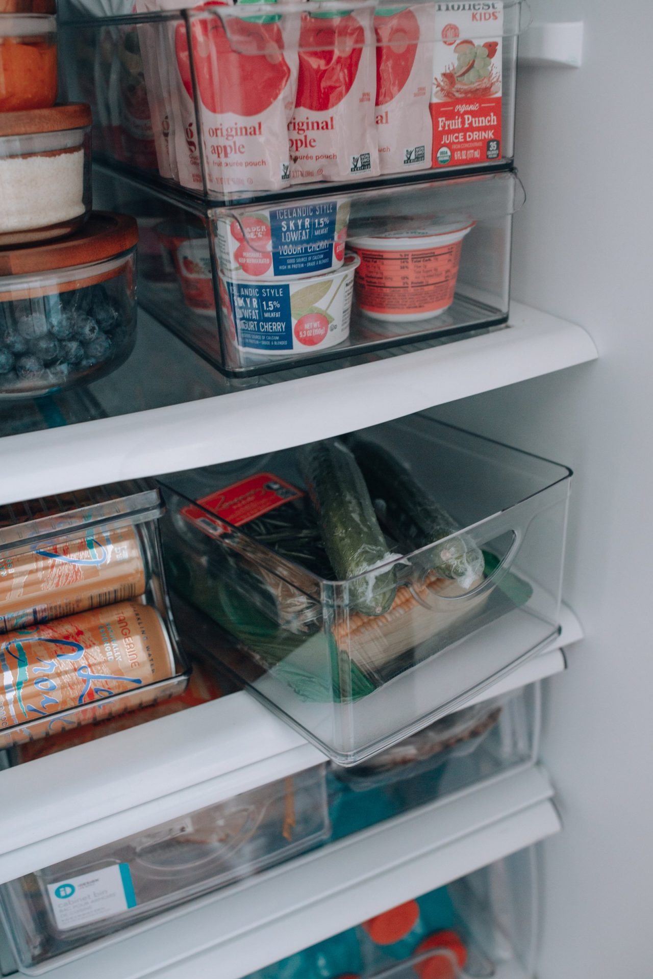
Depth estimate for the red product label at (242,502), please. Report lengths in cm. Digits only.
94.2
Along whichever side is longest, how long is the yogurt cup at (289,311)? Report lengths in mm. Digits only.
90
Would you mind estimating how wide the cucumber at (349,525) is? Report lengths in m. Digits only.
0.042
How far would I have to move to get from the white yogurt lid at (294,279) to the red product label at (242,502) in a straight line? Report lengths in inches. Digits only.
8.3
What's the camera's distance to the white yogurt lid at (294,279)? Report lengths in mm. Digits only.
803
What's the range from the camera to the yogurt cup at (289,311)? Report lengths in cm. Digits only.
81.2
